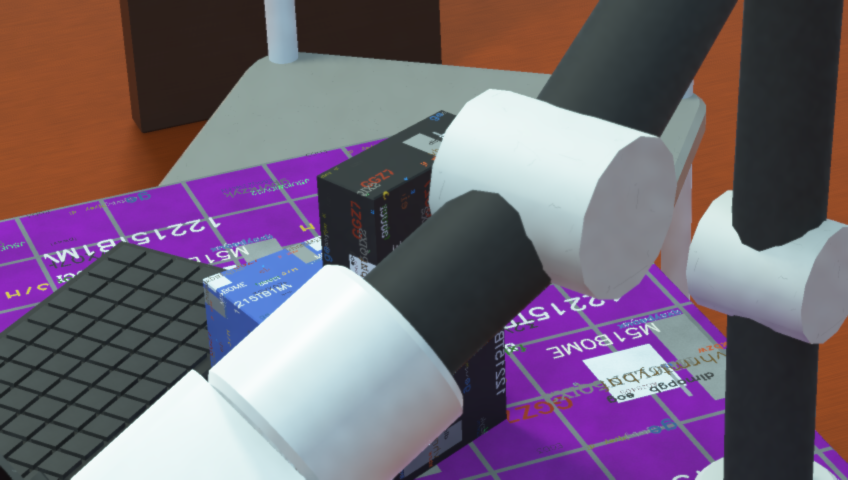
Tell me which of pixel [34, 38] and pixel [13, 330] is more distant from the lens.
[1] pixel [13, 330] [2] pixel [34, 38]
[2] pixel [34, 38]

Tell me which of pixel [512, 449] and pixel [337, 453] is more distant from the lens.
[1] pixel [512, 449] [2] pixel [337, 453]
[1] pixel [512, 449]

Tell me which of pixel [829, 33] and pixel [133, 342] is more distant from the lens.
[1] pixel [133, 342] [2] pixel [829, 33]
[1] pixel [133, 342]

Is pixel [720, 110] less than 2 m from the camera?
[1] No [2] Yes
[1] No

